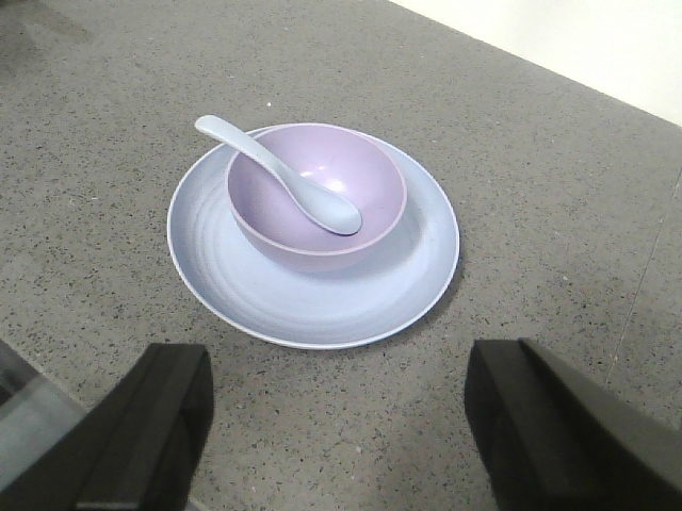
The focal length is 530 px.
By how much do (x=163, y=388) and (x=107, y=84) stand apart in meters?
0.521

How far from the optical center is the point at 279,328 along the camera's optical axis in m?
0.362

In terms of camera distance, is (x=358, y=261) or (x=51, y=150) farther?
(x=51, y=150)

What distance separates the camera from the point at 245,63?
590 millimetres

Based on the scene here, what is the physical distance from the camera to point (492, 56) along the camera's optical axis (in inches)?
25.89

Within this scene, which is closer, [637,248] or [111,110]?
[637,248]

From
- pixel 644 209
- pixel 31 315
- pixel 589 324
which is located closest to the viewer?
pixel 31 315

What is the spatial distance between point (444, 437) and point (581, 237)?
23.5 centimetres

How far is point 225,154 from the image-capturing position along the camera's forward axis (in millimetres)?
449

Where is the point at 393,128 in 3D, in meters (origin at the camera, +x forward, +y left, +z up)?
(0.544, -0.053, 0.114)

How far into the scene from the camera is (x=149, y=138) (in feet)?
1.609

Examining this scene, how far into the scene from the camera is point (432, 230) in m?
0.435

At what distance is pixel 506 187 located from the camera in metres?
0.504

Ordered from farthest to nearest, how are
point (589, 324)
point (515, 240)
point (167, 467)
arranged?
point (515, 240) > point (589, 324) > point (167, 467)

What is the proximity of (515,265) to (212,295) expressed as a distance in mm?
245

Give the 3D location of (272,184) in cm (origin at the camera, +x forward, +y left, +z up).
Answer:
(42.8, 5.6, 4.4)

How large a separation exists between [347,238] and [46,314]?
221 millimetres

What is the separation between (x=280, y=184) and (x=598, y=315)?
27.2cm

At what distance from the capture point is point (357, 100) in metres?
0.567

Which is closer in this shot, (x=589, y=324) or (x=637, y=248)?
(x=589, y=324)

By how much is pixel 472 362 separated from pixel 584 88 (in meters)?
0.606

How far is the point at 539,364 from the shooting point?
102 mm

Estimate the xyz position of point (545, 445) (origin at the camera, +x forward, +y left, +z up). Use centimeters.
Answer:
(8.8, -3.3, -3.4)
